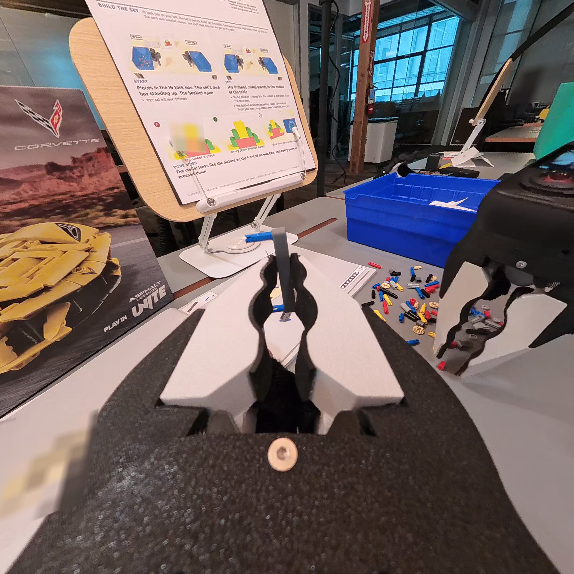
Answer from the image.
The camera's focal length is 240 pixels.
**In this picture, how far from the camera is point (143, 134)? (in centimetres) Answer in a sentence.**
The photo places point (143, 134) at a depth of 30.5 cm.

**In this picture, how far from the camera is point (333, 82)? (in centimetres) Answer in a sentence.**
The photo places point (333, 82) at a depth of 493.7 cm.

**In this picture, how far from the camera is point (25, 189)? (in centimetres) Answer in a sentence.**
The photo places point (25, 189) at a depth of 22.0 cm.

